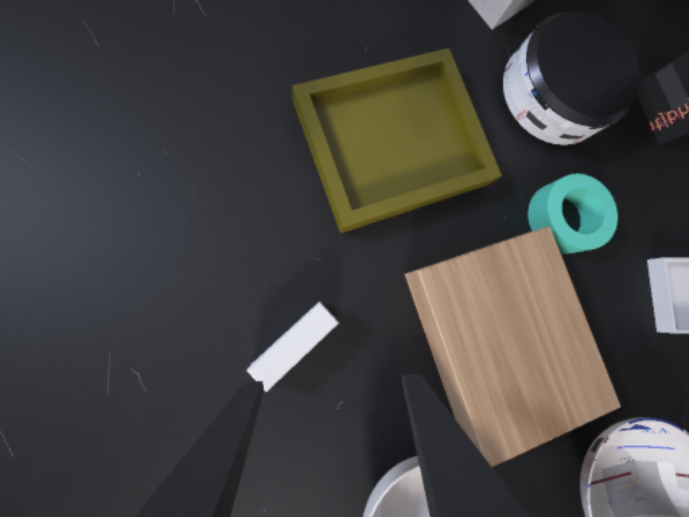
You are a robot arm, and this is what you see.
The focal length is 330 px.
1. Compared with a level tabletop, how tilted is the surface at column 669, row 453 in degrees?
44
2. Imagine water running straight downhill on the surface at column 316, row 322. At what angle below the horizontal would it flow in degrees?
0
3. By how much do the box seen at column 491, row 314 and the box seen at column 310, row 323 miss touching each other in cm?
5
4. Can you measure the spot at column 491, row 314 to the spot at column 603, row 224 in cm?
11
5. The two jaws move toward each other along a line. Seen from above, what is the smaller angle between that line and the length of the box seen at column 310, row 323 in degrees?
40
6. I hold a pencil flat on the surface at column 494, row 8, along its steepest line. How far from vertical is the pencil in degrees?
0
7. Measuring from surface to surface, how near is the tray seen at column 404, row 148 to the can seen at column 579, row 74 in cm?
4
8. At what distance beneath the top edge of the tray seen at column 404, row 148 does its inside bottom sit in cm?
1
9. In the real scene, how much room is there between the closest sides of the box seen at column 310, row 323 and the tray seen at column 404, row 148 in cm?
5
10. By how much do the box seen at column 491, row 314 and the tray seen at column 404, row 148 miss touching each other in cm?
4
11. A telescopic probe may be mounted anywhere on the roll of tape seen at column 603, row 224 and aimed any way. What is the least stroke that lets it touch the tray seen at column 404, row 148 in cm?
3
